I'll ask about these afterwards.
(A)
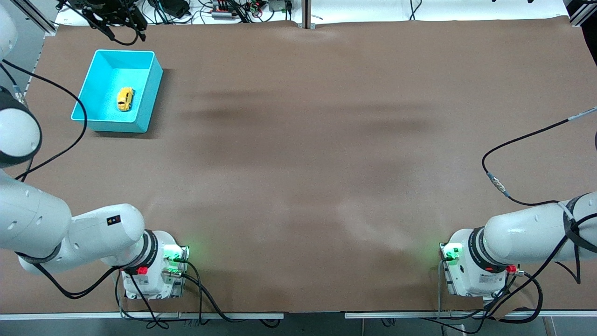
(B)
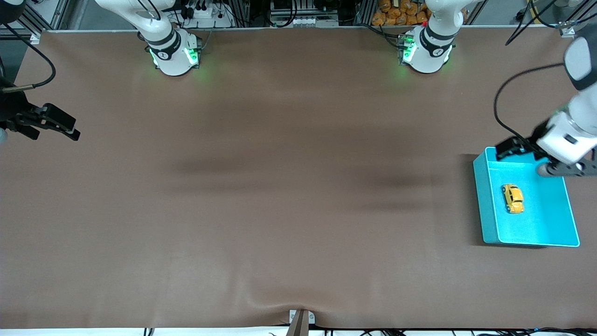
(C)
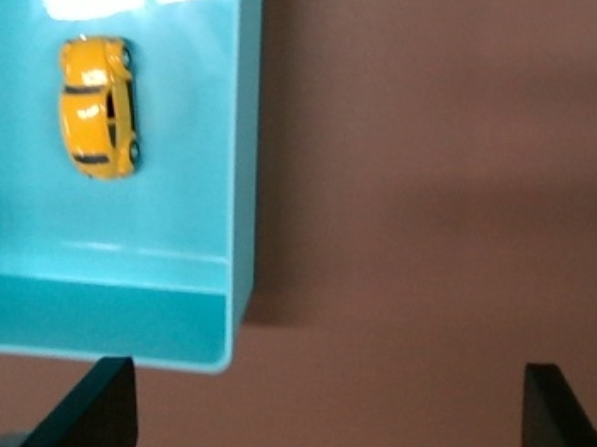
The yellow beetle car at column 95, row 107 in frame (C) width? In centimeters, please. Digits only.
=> 5
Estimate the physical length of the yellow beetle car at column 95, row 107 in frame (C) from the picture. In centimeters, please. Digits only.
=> 10
